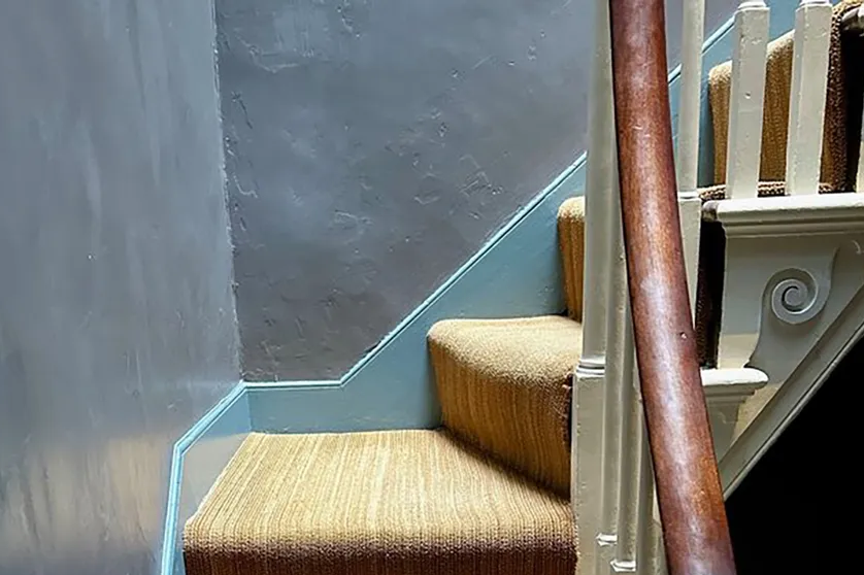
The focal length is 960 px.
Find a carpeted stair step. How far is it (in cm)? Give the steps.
Position in the image: (510, 390)
Edges: (471, 319), (568, 493)
Size in pixels = √((568 - 471)² + (493 - 319)²) = 199 px
Real size ≈ 30.9 cm
Depth = focal length × real size / size in pixels = 960 × 30.9 / 199 = 149.1 cm
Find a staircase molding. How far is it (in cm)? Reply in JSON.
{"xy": [803, 213], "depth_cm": 114.7}
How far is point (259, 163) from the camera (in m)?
1.81
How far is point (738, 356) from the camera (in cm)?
118.8
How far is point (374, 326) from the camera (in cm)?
183.1
